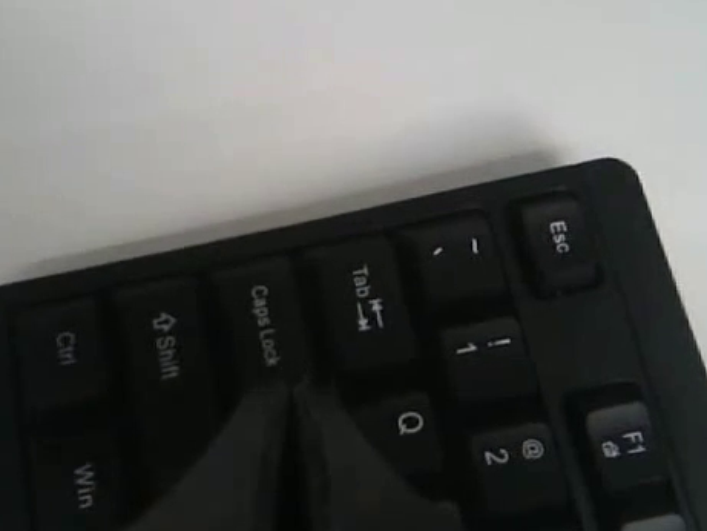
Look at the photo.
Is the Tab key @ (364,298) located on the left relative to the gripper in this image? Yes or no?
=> no
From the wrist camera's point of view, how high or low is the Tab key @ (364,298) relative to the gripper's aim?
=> 1.8 cm up
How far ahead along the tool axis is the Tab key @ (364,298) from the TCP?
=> 3.0 cm
